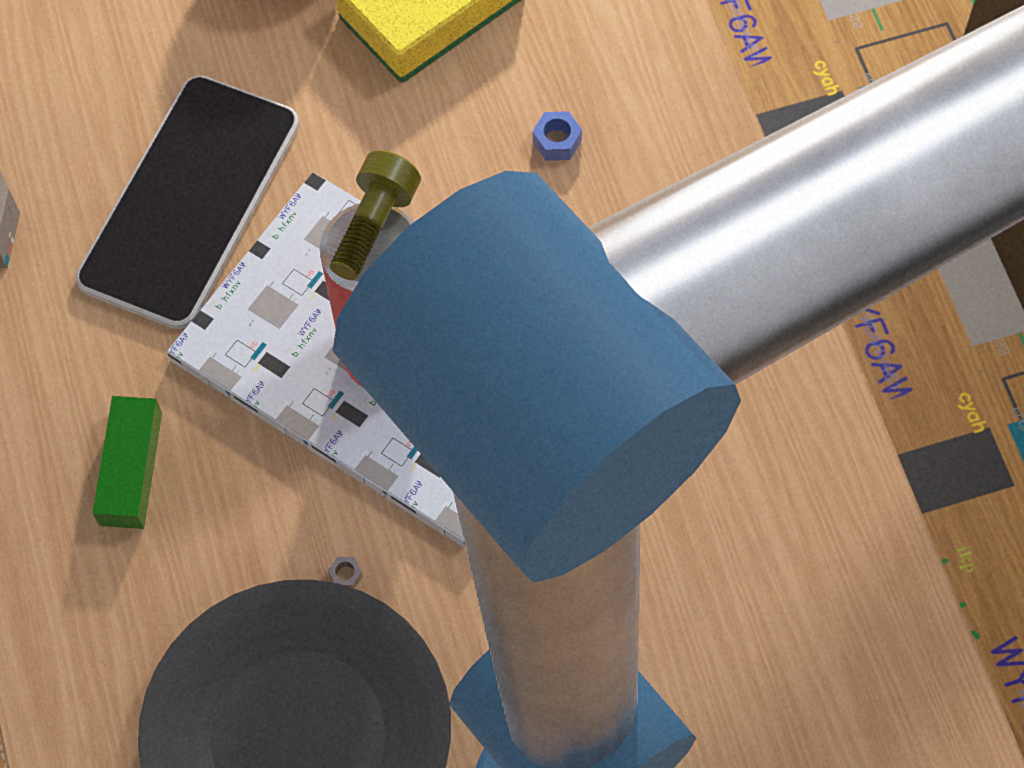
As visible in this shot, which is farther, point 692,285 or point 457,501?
point 457,501

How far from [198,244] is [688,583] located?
0.348 metres

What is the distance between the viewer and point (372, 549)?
1167 millimetres

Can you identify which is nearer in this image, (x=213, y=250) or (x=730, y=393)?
(x=730, y=393)

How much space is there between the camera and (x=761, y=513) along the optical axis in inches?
46.13

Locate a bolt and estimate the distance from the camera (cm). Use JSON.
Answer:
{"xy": [370, 216], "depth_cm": 105.9}

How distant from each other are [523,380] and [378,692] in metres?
0.620

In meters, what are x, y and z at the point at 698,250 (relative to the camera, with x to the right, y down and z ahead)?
(0.050, -0.036, 0.571)

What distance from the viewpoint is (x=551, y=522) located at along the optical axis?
0.536 meters

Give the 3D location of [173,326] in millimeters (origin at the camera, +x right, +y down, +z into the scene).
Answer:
(-195, -33, 1219)

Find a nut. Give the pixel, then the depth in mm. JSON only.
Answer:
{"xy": [345, 563], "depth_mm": 1158}

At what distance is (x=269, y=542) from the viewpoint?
116.9 centimetres

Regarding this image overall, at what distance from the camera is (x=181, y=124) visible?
1269 millimetres

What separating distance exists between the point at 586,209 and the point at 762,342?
26.59 inches

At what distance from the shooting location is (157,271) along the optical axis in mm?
1229

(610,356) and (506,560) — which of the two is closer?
(610,356)

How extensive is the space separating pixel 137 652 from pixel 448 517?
0.183 m

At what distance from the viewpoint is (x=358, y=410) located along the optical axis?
1187mm

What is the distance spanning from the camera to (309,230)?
1.234 metres
